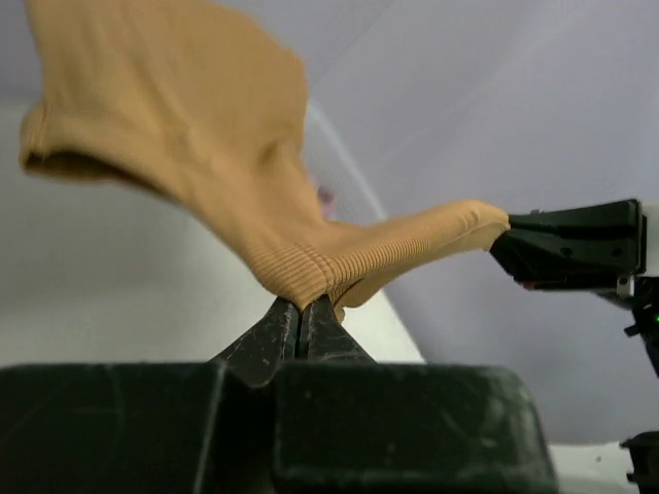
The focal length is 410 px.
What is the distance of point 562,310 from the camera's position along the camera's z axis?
0.778 m

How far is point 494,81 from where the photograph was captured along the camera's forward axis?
747 mm

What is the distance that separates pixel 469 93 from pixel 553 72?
0.144 m

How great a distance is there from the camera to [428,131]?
0.835m

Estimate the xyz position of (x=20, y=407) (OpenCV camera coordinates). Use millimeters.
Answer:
(-25, 13, 33)

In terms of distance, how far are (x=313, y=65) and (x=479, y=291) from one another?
0.602 meters

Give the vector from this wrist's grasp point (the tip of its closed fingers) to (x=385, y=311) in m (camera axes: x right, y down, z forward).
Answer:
(0.149, 0.119, 0.764)

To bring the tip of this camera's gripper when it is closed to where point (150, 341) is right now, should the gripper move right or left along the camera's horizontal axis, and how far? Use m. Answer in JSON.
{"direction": "left", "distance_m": 0.217}

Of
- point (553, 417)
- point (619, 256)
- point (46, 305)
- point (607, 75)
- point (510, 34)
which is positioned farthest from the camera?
point (553, 417)

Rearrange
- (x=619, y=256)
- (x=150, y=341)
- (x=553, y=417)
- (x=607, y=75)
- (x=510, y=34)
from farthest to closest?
(x=553, y=417)
(x=510, y=34)
(x=607, y=75)
(x=150, y=341)
(x=619, y=256)

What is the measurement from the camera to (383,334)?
86.6 centimetres

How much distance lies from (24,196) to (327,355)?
56.7cm

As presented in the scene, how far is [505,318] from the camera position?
0.844 metres

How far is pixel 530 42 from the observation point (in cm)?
70.1

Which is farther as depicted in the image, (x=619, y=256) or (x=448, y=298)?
(x=448, y=298)

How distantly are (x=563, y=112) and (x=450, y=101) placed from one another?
0.664ft

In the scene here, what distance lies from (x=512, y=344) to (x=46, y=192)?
34.38 inches

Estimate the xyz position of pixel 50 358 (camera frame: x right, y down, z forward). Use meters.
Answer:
(-0.297, 0.118, 0.439)

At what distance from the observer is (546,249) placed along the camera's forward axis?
33.4 centimetres

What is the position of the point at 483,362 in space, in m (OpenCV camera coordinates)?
(0.359, 0.249, 0.894)

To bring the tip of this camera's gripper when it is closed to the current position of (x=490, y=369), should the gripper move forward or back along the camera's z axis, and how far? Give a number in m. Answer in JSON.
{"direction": "back", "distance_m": 0.114}

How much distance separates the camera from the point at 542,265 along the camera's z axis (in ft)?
1.140

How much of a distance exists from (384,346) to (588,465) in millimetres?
394

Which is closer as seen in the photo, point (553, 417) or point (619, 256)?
point (619, 256)

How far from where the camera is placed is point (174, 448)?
0.032 metres

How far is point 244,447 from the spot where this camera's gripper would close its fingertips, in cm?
9.4

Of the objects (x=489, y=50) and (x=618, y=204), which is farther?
(x=489, y=50)
